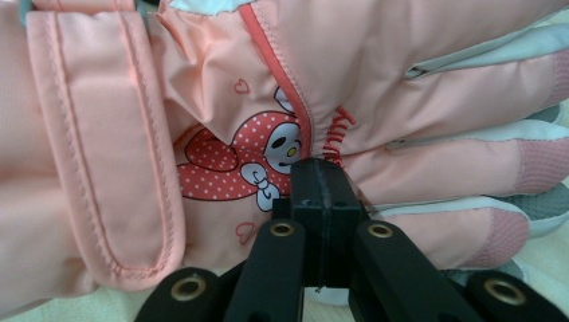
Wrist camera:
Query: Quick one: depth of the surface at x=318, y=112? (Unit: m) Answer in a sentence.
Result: Relative to the camera, the surface at x=318, y=112 sits at a depth of 0.09 m.
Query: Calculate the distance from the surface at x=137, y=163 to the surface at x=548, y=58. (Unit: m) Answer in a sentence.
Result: The surface at x=137, y=163 and the surface at x=548, y=58 are 0.12 m apart.
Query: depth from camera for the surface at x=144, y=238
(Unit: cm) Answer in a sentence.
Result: The surface at x=144, y=238 is at a depth of 8 cm.
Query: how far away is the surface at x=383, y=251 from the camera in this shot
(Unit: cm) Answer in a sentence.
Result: The depth of the surface at x=383, y=251 is 6 cm.
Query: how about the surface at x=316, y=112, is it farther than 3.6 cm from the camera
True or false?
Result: true
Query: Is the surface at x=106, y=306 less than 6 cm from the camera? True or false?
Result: false
